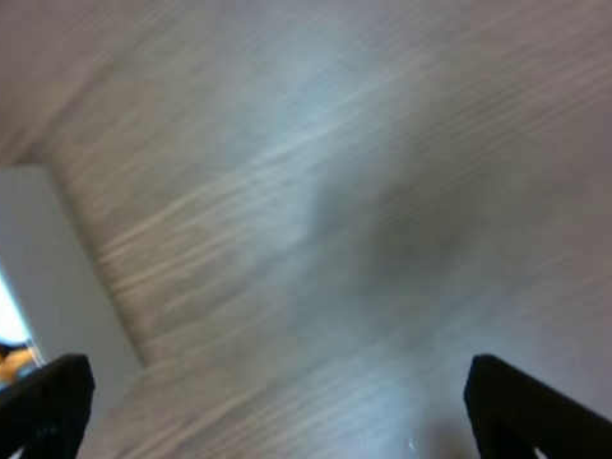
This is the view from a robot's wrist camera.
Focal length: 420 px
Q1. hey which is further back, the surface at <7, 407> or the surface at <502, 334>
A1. The surface at <502, 334>.

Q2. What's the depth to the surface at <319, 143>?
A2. Around 29.5 centimeters.

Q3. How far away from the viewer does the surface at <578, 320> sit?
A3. Around 29.9 centimeters.

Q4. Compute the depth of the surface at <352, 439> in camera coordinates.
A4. Around 33.7 centimeters.

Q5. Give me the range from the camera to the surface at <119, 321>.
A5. Around 33.3 centimeters.

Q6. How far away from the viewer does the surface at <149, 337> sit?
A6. Around 34.1 centimeters.

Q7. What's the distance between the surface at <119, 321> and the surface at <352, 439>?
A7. Around 21.4 centimeters.

